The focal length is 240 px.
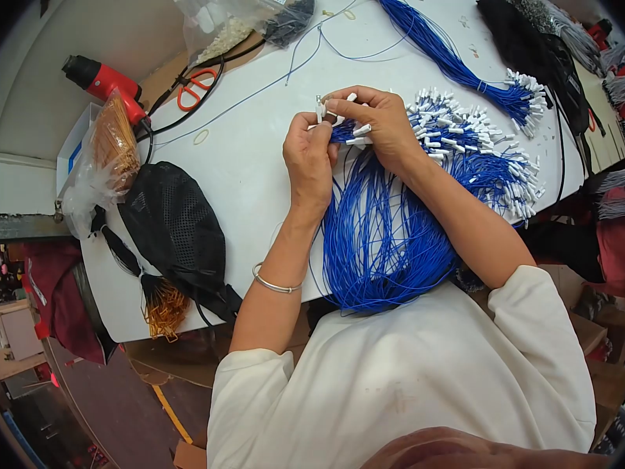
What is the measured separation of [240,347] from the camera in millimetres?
287

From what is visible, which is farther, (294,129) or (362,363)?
(294,129)

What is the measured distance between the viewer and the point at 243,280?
1.138ft

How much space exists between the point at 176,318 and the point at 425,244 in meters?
0.395

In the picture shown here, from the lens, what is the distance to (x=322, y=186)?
0.842ft

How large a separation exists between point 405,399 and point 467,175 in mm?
284

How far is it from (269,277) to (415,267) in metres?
0.188

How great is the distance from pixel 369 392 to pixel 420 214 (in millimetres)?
220

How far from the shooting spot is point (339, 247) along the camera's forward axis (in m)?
0.314

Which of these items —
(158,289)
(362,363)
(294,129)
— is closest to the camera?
(362,363)

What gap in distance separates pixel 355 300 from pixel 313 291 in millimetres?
60

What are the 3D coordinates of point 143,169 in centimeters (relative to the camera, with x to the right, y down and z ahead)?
(-31.3, -12.0, 35.2)

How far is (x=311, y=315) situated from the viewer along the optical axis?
0.559 m

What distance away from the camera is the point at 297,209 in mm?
269

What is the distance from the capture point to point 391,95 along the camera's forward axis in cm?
23.2

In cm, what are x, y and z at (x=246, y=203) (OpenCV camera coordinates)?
(-9.8, -4.5, 34.4)

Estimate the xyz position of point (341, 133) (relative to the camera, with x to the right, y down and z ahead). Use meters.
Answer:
(0.034, -0.120, 0.267)

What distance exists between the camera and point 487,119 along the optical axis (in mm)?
261

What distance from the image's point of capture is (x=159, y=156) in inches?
14.55

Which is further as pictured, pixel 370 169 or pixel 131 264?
pixel 131 264

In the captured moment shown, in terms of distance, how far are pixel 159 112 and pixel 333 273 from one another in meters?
0.461

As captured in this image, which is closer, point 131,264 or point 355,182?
point 355,182

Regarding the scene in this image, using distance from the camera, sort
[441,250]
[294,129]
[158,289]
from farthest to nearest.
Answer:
1. [158,289]
2. [441,250]
3. [294,129]
